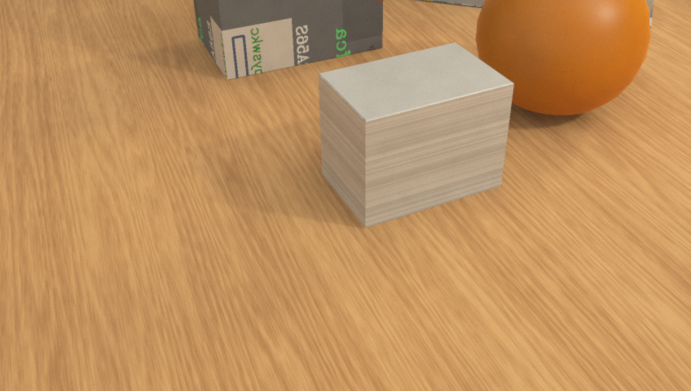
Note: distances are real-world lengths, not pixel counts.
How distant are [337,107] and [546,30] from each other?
0.349 ft

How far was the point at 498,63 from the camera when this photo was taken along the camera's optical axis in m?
0.365

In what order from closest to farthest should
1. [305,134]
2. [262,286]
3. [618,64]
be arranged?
[262,286] < [618,64] < [305,134]

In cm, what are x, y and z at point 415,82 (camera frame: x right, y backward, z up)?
(2.9, -31.2, 4.6)

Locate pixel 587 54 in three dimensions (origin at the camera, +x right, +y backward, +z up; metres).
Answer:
(0.109, -0.343, 0.064)

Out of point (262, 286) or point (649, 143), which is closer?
point (262, 286)

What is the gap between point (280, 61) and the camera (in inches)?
17.15

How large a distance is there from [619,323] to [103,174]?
0.763 ft

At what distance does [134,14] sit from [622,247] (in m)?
0.353

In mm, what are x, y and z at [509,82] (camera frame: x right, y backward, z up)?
(67, -311, 46)

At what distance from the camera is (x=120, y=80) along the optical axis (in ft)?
1.415

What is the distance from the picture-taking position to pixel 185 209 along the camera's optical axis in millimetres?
331

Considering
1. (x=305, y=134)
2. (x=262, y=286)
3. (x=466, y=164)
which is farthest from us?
(x=305, y=134)

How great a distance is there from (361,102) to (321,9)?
0.147 metres

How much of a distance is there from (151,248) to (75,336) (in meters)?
0.051

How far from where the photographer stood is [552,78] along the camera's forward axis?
0.351 m

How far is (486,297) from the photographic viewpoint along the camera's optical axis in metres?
0.284

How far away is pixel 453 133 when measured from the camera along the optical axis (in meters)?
0.311

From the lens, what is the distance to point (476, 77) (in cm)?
31.5

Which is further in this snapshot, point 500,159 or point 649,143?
point 649,143

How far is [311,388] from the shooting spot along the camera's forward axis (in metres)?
0.250

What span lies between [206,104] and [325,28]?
8.4cm

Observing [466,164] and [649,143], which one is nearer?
[466,164]
